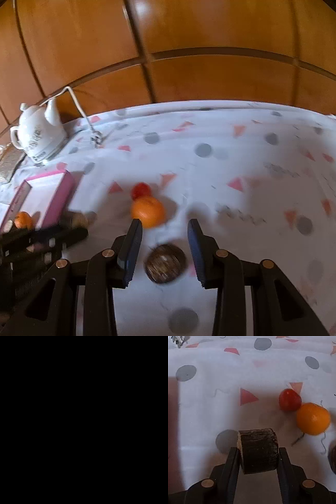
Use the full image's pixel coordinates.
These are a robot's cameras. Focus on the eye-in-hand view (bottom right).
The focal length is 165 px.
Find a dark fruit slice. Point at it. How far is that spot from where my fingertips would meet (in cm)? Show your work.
Where the fingertips would meet: at (256, 451), depth ≈ 13.1 cm
Dark fruit slice: at (258, 452), depth ≈ 10.6 cm
Ahead = object depth - fingertip depth = 10.6 - 13.1 = -2.5 cm
Right of the fingertips ≈ 0.1 cm
Down from the fingertips ≈ -0.6 cm
Distance = √(ahead² + right² + down²) = √((-2.5)² + 0.1² + (-0.6)²) = 2.6 cm
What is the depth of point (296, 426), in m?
0.19
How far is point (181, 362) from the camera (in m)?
0.21
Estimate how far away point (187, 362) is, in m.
0.22
